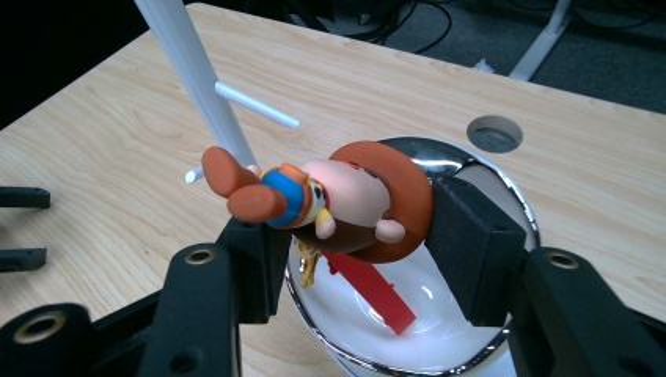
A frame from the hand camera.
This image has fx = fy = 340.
Along the camera's viewing axis, the spot at pixel [494, 84] is 35.8 cm out.
Going straight from the spot at pixel [494, 84] to the spot at pixel [603, 21] covers 145.9 cm.
From the lens, the spot at pixel [509, 233] is about 7.0 cm away.
